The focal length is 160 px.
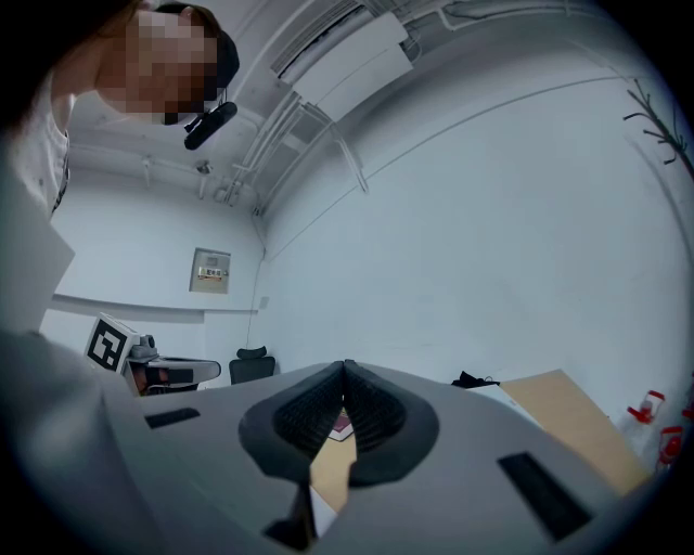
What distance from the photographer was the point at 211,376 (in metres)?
0.172

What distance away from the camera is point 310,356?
1254 millimetres

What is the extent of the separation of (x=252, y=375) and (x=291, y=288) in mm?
976

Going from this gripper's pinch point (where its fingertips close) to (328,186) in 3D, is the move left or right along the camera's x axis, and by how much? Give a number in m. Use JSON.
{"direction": "left", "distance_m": 0.166}

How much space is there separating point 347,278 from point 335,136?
1.405 m

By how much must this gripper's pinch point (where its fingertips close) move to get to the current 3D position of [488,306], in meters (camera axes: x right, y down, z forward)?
(0.599, 0.063, 0.450)

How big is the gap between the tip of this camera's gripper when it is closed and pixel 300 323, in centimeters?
138.1

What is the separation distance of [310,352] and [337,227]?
3.371ft

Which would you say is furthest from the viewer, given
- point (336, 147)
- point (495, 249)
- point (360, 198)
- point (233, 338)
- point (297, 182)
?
point (297, 182)

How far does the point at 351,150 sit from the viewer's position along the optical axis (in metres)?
1.240

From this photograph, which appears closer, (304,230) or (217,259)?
(304,230)

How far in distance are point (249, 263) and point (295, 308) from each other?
41.08 inches

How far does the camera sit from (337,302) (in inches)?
44.14

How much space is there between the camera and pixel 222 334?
151.0 cm

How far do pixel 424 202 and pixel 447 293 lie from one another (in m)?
0.497

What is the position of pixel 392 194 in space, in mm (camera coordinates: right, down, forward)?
(278, -522, 933)

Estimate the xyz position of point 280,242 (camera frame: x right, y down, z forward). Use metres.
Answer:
(-0.794, -0.431, 1.841)

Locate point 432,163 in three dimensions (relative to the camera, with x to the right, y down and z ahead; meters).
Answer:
(0.493, -0.671, 0.772)

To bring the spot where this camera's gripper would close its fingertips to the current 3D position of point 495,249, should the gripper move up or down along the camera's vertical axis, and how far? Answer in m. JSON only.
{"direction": "up", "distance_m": 0.176}

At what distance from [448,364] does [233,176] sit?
276.2cm

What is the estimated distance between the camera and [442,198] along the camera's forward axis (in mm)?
728

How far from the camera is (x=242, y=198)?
6.329ft

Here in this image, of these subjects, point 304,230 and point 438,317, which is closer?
point 438,317

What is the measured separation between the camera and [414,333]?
758mm

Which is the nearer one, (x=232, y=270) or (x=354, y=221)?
(x=354, y=221)

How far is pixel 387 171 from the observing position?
97.2cm

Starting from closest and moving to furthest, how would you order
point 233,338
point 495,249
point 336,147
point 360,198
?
point 495,249 < point 360,198 < point 336,147 < point 233,338
